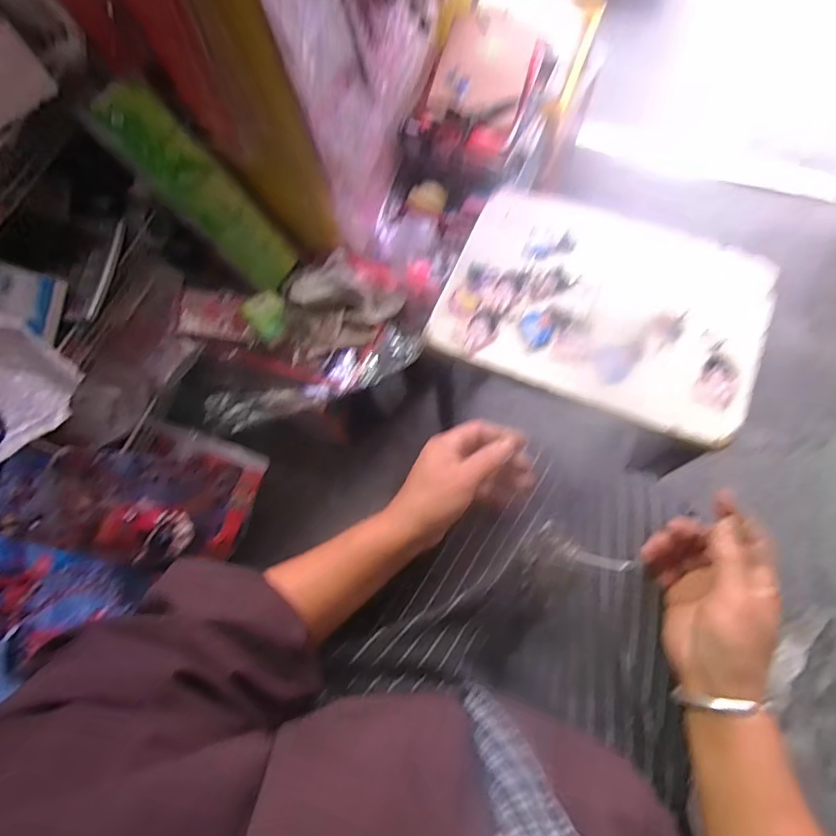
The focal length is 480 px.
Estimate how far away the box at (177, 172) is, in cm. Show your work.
Edges: (101, 91), (287, 276)
True span ≈ 33.0 cm
Span in the image = √((287 - 101)² + (276 - 91)²) = 262 px
Distance from the camera = focal length × true span / span in the image = 480 × 33.0 / 262 = 60.5 cm
